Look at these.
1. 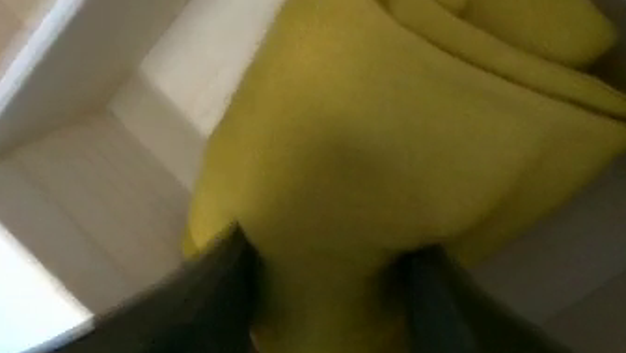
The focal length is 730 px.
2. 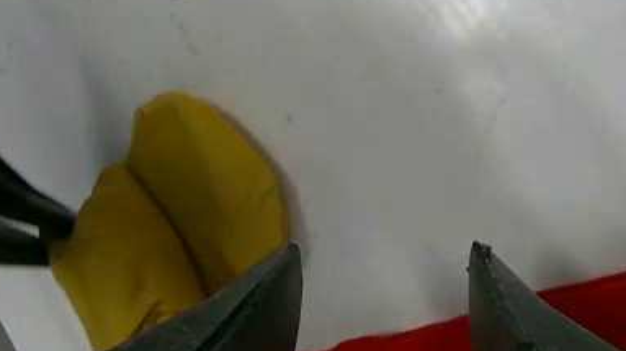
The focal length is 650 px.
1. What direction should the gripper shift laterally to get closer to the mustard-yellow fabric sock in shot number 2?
Left.
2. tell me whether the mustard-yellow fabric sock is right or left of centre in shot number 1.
Right.
